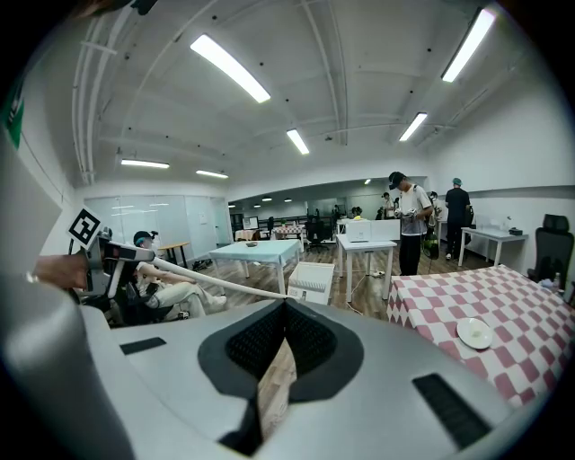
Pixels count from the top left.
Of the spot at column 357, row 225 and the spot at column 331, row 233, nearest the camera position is the spot at column 357, row 225.
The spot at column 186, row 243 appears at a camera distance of three hundred seventy centimetres.
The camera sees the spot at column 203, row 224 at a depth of four hundred ninety-one centimetres.
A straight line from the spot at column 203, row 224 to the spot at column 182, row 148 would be two hundred eighty-three centimetres long.
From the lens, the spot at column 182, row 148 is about three hundred fourteen centimetres away.
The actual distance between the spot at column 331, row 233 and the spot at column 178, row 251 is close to five hundred thirty-one centimetres.
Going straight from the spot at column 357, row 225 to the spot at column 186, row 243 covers four hundred fifty-two centimetres.
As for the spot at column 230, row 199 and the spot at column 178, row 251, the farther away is the spot at column 230, row 199.
